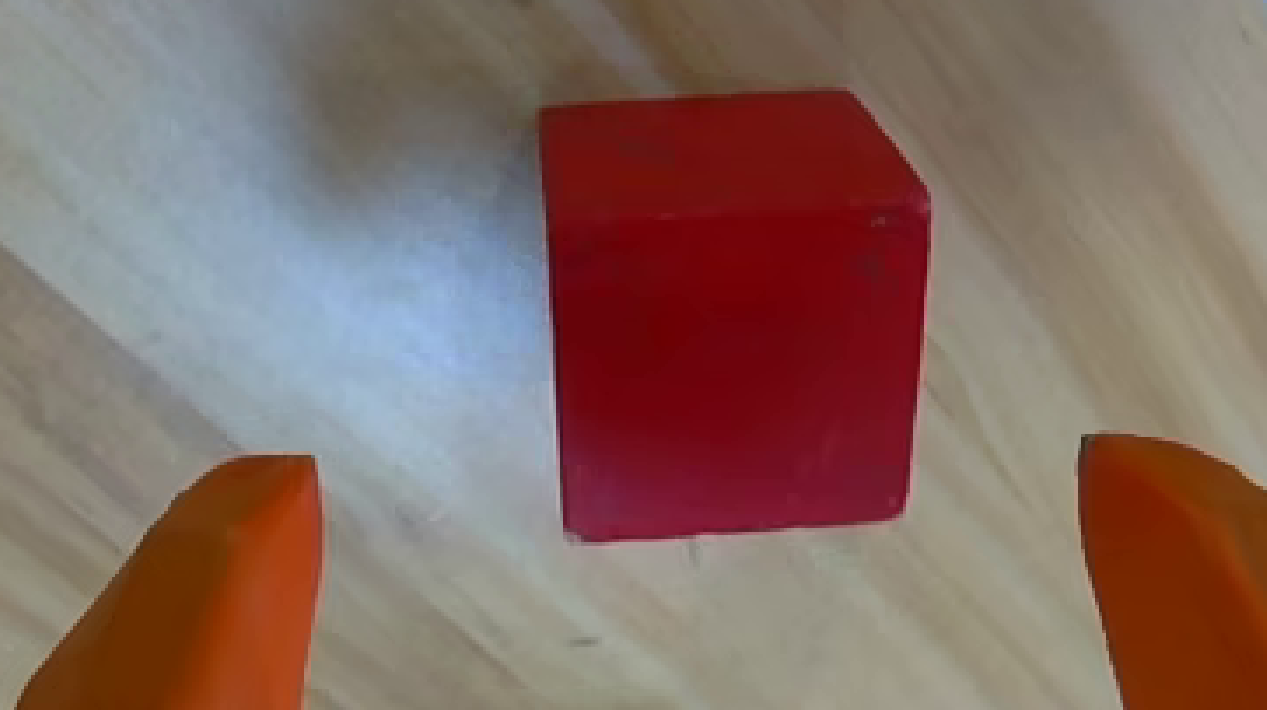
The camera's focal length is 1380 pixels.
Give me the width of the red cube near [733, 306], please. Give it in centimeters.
~3.9 cm
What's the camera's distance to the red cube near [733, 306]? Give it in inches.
~5.7 in
